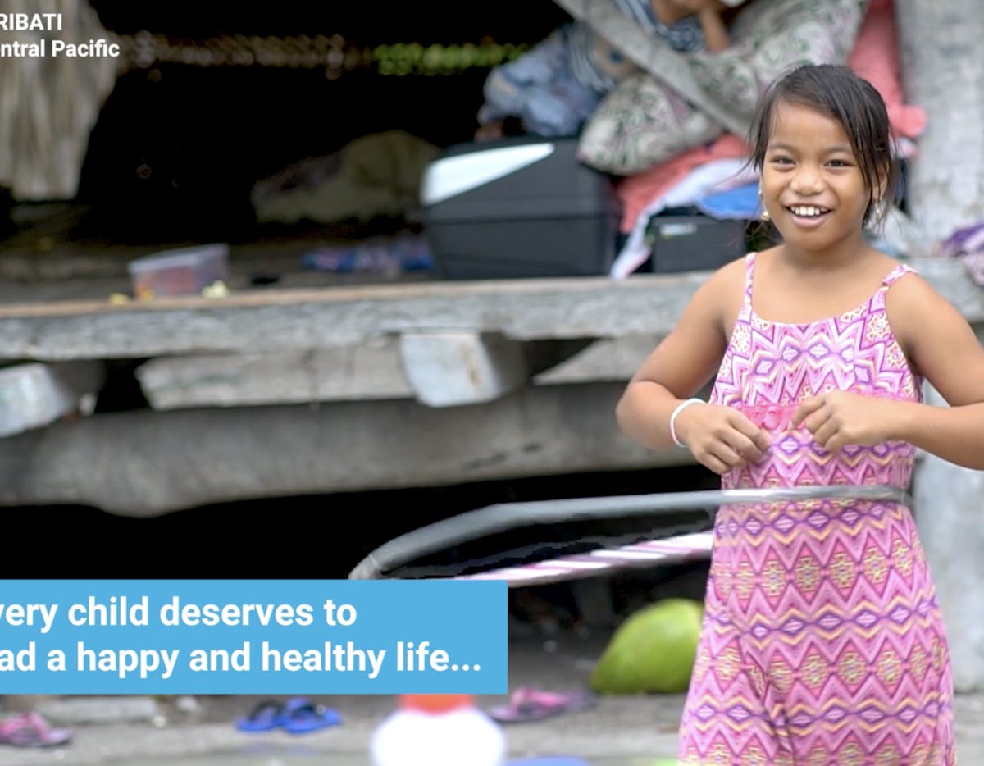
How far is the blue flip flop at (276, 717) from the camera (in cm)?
975.8
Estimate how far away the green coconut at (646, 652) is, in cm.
1011.2
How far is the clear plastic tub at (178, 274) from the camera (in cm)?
1011.2
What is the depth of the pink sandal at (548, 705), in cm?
979.7
